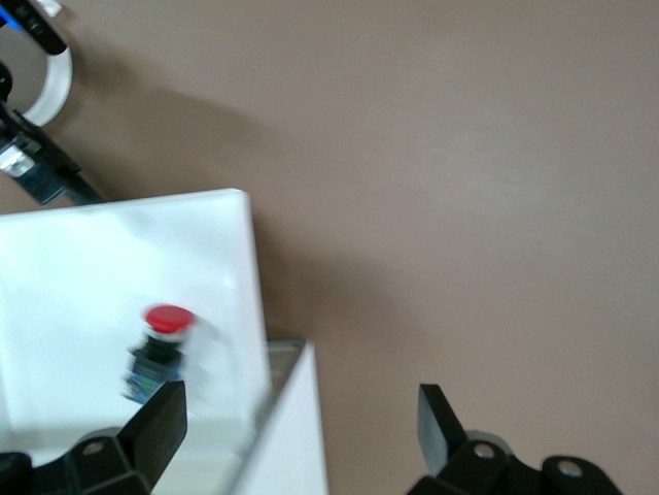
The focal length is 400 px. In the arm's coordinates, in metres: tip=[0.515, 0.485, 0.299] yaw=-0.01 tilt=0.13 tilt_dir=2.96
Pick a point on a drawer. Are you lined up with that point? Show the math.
Drawer: at (82, 268)
Where the gripper would land: (354, 275)
Offset right in the picture ≈ -0.232 m
Offset up in the picture ≈ 0.026 m
Picture right, in the arm's axes = (cos(yaw), sin(yaw)) = (cos(-0.01), sin(-0.01)) = (1.000, -0.010)
Picture up, in the arm's axes = (-sin(yaw), cos(yaw)) = (0.010, 1.000)
Move = offset right * picture right + offset up * picture up = -0.232 * (1.000, -0.010) + 0.026 * (0.010, 1.000) = (-0.232, 0.028) m
Goal = tip + move = (0.515, 0.485) + (-0.232, 0.028) = (0.283, 0.513) m
Distance to move = sqrt((-0.232)^2 + 0.028^2) = 0.234 m
Lined up (within 0.02 m)? 0.234 >= 0.02, so no
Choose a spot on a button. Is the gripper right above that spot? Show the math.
Button: at (166, 325)
Where the gripper would land: (354, 275)
Offset right in the picture ≈ -0.139 m
Offset up in the picture ≈ -0.014 m
Picture right, in the arm's axes = (cos(yaw), sin(yaw)) = (cos(-0.01), sin(-0.01)) = (1.000, -0.010)
Picture up, in the arm's axes = (-sin(yaw), cos(yaw)) = (0.010, 1.000)
Move = offset right * picture right + offset up * picture up = -0.139 * (1.000, -0.010) + (-0.014) * (0.010, 1.000) = (-0.139, -0.013) m
Goal = tip + move = (0.515, 0.485) + (-0.139, -0.013) = (0.376, 0.472) m
Distance to move = sqrt((-0.139)^2 + (-0.013)^2) = 0.140 m
Lined up (within 0.02 m)? 0.140 >= 0.02, so no
